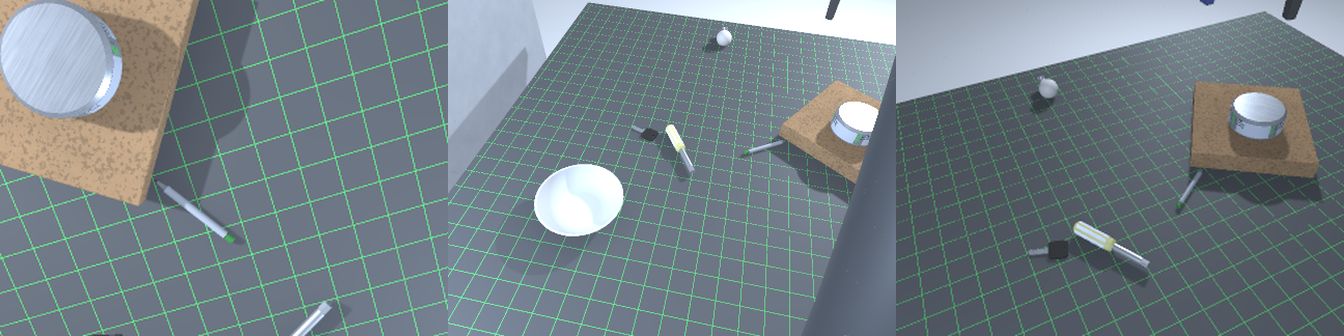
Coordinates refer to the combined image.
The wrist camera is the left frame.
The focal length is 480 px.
i need the depth for the can seen at (59, 59)
Answer in centimetres.
36.3
Work out how far point (327, 188) is from the can seen at (59, 59). Answer in centimetres.
24.3
i need the depth for point (330, 119)
Answer in centimetres.
42.2
depth of point (329, 224)
Answer in centimetres.
43.5
